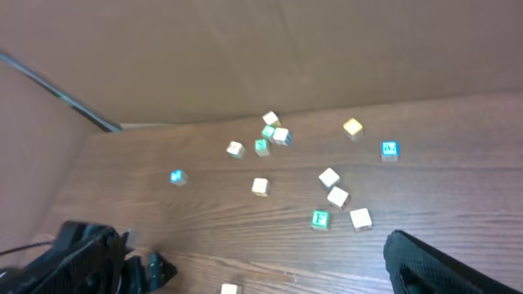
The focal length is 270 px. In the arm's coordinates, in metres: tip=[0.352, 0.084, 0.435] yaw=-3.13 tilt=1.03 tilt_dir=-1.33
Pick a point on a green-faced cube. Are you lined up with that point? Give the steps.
Green-faced cube: pixel (320, 216)
Where the gripper would land, going straight down: below the picture
Offset right in the picture ≈ -0.033 m
Offset up in the picture ≈ 0.137 m
Picture right, in the arm's axes = (cos(yaw), sin(yaw)) = (cos(-3.13), sin(-3.13)) = (-1.000, -0.012)
Picture up, in the arm's axes = (-sin(yaw), cos(yaw)) = (0.012, -1.000)
Move = offset right × picture right + offset up × picture up = -0.033 × (-1.000, -0.012) + 0.137 × (0.012, -1.000) = (0.035, -0.137) m
New position = tip + move = (0.352, 0.084) + (0.035, -0.137) = (0.387, -0.053) m
Length of the move = √(0.035² + (-0.137)²) = 0.141 m
Lined up (within 0.02 m)? 0.141 ≥ 0.02, so no
